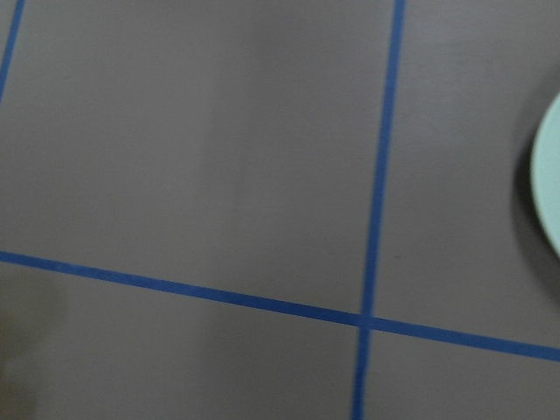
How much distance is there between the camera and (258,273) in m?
0.354

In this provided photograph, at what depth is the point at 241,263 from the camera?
35.7cm

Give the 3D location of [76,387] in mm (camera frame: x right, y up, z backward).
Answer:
(-183, -161, -361)

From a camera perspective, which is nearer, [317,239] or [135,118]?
[317,239]

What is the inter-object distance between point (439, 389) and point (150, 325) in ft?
0.817

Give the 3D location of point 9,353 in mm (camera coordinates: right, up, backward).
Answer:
(-253, -135, -375)

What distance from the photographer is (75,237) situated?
38.3 cm

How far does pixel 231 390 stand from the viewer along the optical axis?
13.49 inches

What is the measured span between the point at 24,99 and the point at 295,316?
1.145 feet

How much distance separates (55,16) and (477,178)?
447 millimetres

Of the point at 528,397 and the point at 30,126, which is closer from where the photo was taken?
the point at 528,397

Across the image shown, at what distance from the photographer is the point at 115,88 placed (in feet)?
1.312

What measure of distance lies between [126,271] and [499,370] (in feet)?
1.071

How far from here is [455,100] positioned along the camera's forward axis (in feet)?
1.159

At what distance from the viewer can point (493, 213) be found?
335 mm

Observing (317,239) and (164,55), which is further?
(164,55)

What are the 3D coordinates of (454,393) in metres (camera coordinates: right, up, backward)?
(0.139, -0.147, -0.320)

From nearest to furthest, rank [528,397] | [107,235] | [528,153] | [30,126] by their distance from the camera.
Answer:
[528,397] → [528,153] → [107,235] → [30,126]

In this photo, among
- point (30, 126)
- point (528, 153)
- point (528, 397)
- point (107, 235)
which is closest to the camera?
point (528, 397)

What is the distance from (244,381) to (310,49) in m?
0.304

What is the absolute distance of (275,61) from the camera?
0.382 m

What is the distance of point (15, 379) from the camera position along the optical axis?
37.0 centimetres

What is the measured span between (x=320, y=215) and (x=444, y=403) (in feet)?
0.591
